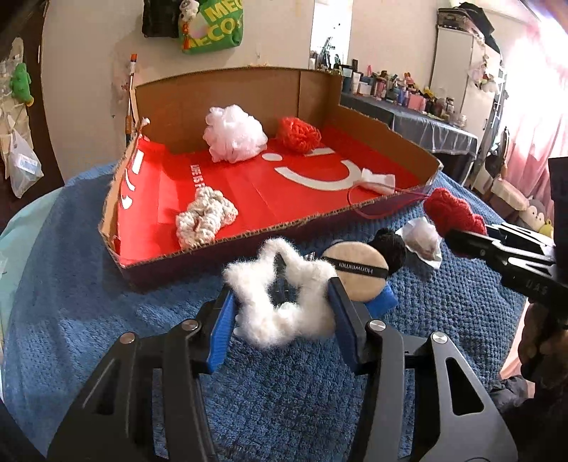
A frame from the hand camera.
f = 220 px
Prompt: How much farther from the viewer is the spot at (225,230) than the spot at (303,374) (millimeters)? Tell me briefly.
Response: Just about 84mm.

Prompt: How far is the spot at (454,194) from where the picture was taken (millimeters)? Tell me briefly.
Response: It's 303mm away.

Prompt: Please tell me the depth of the spot at (206,385) as seen from the camera. [millimeters] Tell me briefly.
Response: Depth: 102mm.

Prompt: Say the depth of the spot at (216,293). [millimeters] Tell me briefly.
Response: It's about 153mm away.

Prompt: I want to know how far the spot at (456,173) is from the camera. [millimeters] Tell me briefly.
Response: It's about 1355mm away.

Prompt: How far is the spot at (454,194) to the spot at (206,385) (millimeters)? Tell me briefly.
Response: Roughly 441mm.

Prompt: what's the real distance the spot at (456,173) to the spot at (379,81)
[millimeters] Tell me briefly.
Response: Around 986mm, point to point.

